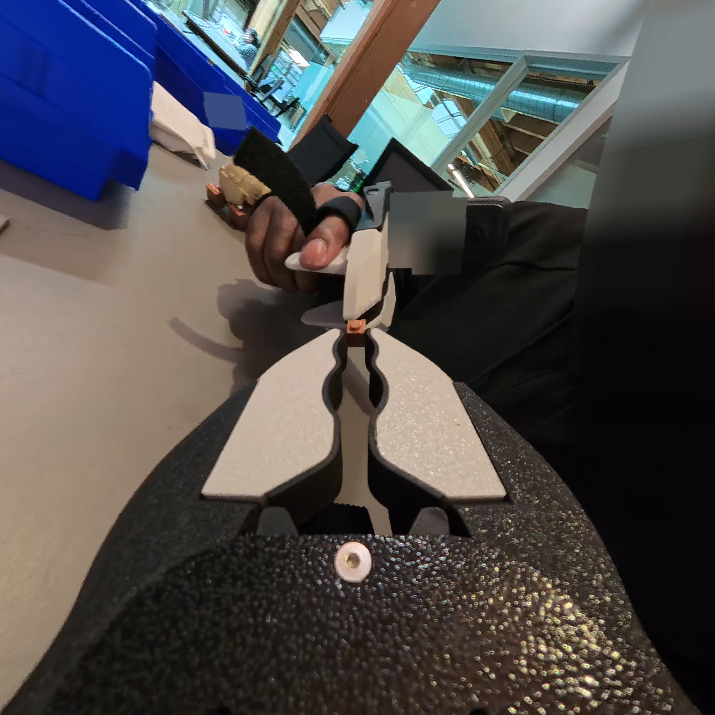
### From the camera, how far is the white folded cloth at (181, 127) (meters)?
0.380 meters

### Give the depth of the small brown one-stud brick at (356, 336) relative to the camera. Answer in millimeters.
136 millimeters

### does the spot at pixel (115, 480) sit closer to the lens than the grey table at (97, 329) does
yep

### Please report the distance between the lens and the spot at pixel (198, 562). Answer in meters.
0.049 meters

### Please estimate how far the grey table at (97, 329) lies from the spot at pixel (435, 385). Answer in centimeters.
17.9 centimeters

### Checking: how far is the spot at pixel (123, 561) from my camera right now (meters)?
0.052 meters

